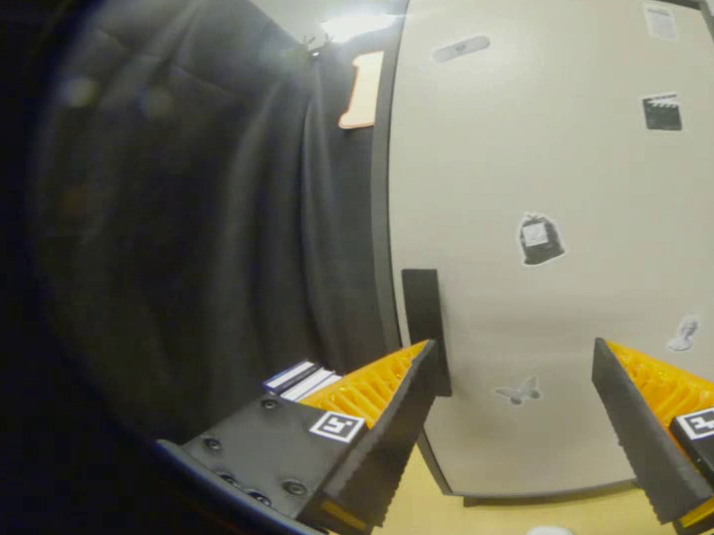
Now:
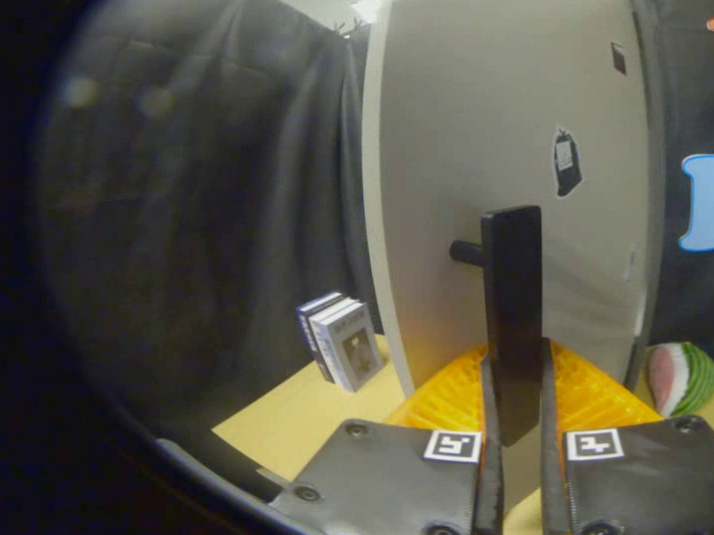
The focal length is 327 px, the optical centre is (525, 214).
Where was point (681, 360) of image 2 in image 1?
hidden
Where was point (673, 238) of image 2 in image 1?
hidden
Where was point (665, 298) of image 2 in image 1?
hidden
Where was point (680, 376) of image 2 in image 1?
hidden
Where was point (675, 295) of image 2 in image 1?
hidden
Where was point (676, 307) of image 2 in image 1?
hidden
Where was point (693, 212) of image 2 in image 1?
hidden
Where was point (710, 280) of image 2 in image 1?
out of view
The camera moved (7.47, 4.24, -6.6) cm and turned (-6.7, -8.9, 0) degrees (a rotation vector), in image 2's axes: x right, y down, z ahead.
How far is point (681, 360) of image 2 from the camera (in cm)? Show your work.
In image 1: hidden, so can't triangulate
Depth ~ 57.7 cm
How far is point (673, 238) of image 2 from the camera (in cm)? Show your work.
In image 1: hidden, so can't triangulate
Depth ~ 78.5 cm
